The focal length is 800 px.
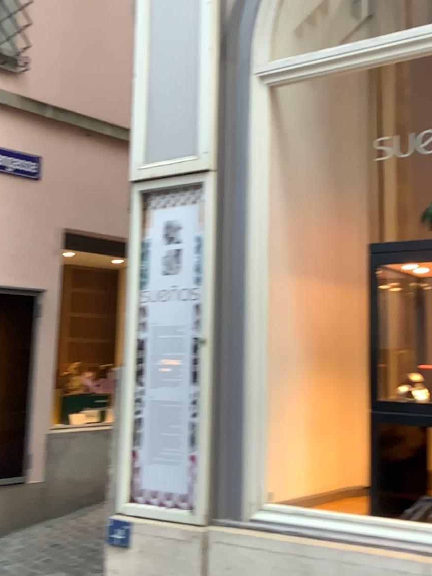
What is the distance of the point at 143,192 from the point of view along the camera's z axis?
3.91 metres

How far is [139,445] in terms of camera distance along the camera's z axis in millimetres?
4007

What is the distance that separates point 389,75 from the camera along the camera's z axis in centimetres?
445

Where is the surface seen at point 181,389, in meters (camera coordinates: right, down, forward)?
(-0.16, 0.47, 3.80)

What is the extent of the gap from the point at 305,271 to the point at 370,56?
1119 millimetres

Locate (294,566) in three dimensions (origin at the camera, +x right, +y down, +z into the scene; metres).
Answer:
(0.32, 1.12, 3.32)

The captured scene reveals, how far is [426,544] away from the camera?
3.04m

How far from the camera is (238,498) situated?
3.67 meters

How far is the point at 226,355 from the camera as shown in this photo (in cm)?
368

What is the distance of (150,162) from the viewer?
389 cm

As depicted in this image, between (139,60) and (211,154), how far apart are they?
68cm

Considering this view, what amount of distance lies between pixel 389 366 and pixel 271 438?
2.73 ft

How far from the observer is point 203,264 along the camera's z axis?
12.3 ft

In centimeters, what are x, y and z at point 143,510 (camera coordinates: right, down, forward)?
(-33, 103, 385)

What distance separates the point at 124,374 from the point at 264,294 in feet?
2.64

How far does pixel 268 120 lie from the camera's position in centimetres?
384
